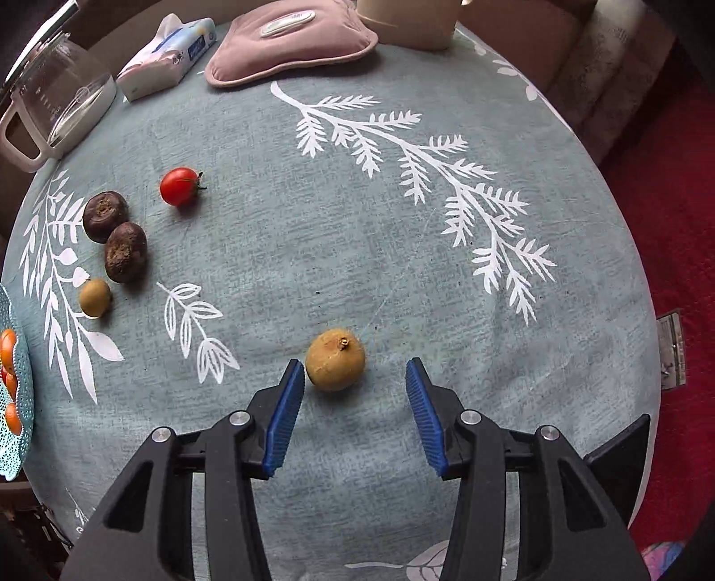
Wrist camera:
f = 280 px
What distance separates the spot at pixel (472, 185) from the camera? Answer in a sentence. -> The z-distance from the camera to the spot at pixel (472, 185) is 6.3 inches.
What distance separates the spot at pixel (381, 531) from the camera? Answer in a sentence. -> The z-distance from the camera to the spot at pixel (381, 531) is 4.3 inches.
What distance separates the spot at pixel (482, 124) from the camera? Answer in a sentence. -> The z-distance from the camera to the spot at pixel (482, 124) is 7.0 inches.
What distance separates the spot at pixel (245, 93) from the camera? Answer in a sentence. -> The z-distance from the camera to the spot at pixel (245, 93) is 7.0 inches.
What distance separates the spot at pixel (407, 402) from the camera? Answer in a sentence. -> The z-distance from the camera to the spot at pixel (407, 402) is 5.1 inches.
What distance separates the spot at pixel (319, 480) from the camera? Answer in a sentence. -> The z-distance from the camera to the spot at pixel (319, 480) is 4.6 inches.
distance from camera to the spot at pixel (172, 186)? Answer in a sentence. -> From the lens, the spot at pixel (172, 186) is about 5.4 inches away.
